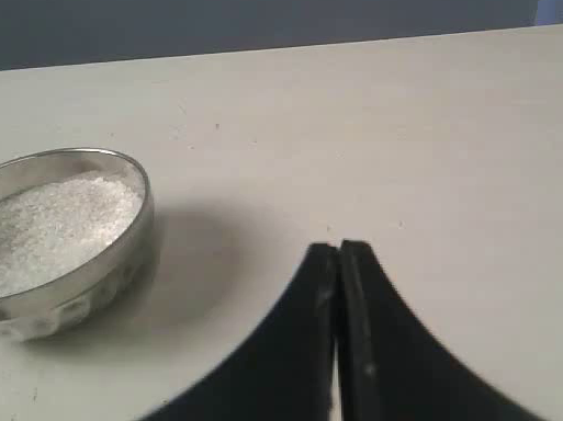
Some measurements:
[request] how far the bowl seen at (98, 274) from gripper fingers
[reply] About 8.7 inches
